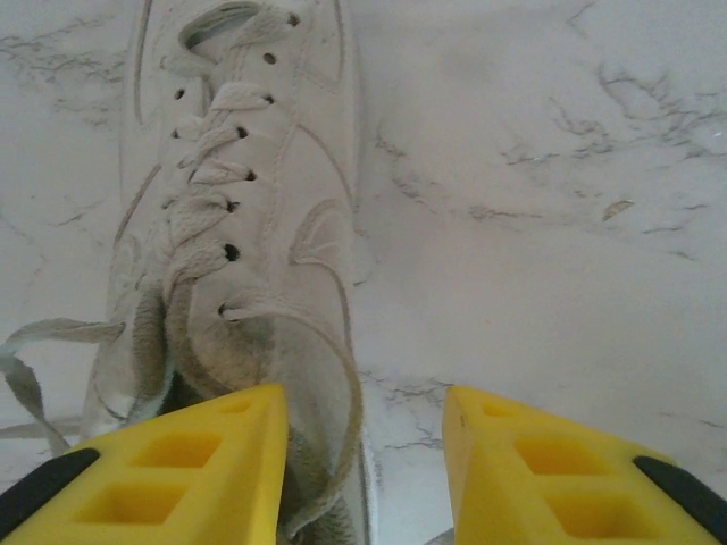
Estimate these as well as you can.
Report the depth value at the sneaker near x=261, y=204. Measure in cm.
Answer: 10.9 cm
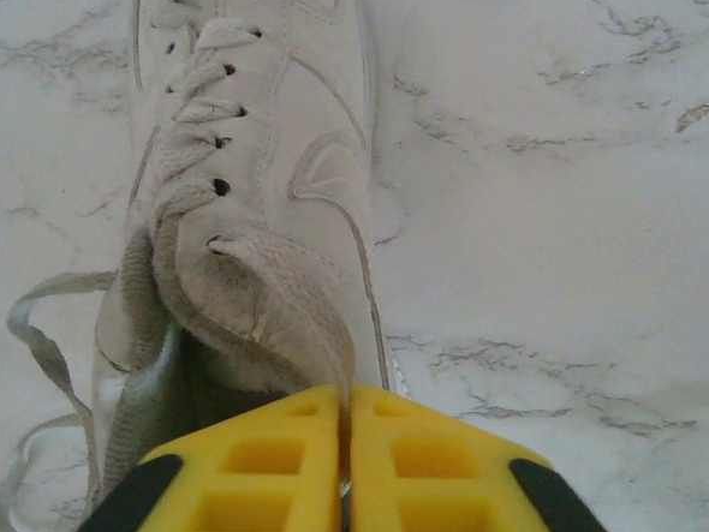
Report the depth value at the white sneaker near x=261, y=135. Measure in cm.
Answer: 10.9 cm
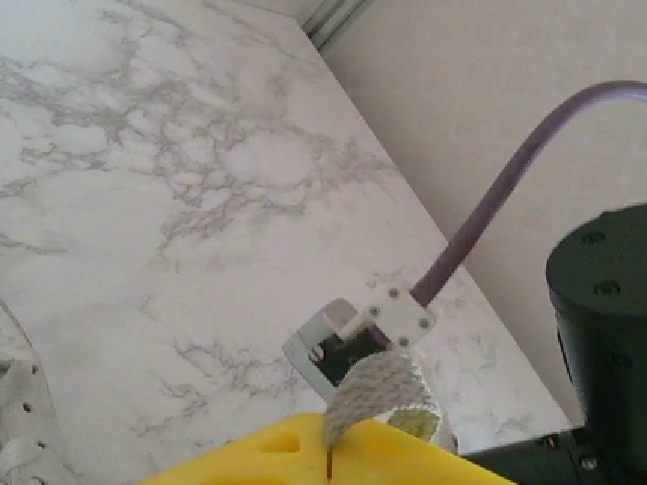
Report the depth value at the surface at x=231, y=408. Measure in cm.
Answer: 32.3 cm
